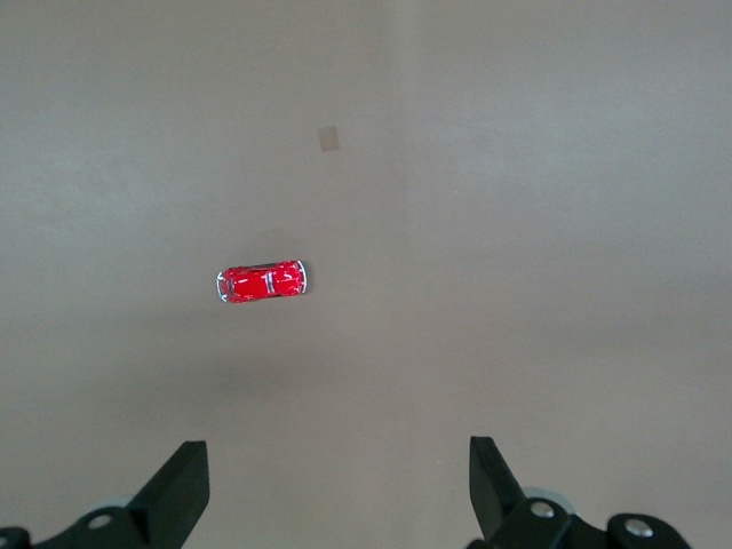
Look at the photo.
In the hand cam, gripper up or down to aim squarely at the toy?
Up
What's the left-right separation from the fingertips to the toy? Round it.
13 cm to the left
How deep is the toy relative to the fingertips, in the gripper's pointing direction? Round it.
About 41 cm
